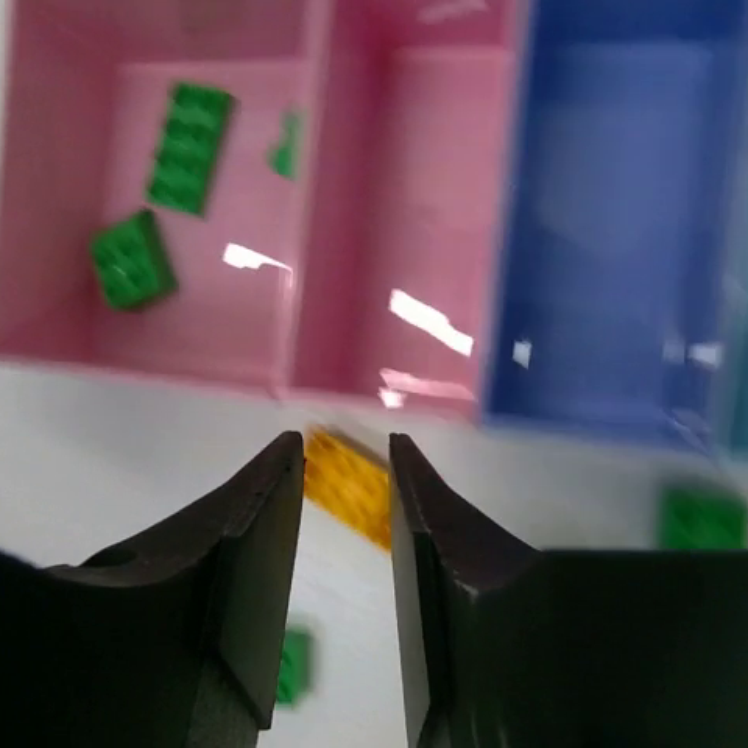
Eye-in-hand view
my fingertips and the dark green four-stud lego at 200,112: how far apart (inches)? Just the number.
9.0

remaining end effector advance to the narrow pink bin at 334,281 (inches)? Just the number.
4.5

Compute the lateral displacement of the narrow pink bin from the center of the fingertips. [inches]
left by 0.4

